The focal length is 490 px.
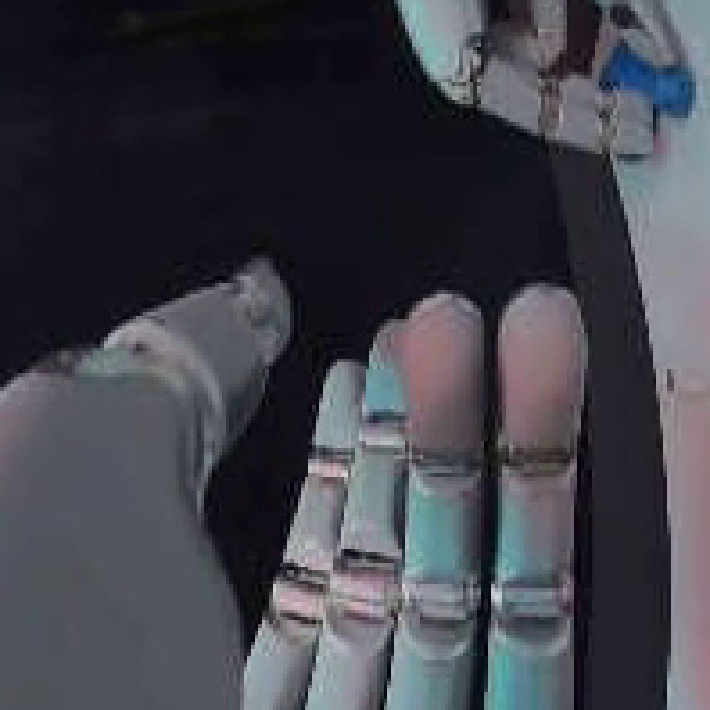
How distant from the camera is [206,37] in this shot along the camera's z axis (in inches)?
49.79

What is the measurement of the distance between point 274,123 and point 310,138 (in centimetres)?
9.6

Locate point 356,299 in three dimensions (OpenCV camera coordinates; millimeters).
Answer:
(4, -75, 829)

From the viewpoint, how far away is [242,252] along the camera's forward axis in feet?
2.907

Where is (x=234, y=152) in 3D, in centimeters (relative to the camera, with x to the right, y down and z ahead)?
(-24.3, -36.1, 101.9)

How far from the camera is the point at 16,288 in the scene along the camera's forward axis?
2.939 feet

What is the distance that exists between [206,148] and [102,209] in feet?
0.850

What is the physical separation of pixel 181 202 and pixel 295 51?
1.575 feet

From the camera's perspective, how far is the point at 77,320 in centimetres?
84.2

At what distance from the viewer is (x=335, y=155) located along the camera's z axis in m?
0.990

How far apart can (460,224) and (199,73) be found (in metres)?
0.763

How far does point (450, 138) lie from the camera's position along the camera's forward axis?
1000 mm

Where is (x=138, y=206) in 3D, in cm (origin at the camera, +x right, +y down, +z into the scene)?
(-45.1, -27.5, 97.0)

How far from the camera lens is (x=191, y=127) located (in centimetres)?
107.7

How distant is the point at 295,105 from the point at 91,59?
30.73 inches

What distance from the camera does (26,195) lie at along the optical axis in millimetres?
1041

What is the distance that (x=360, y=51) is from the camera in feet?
3.810
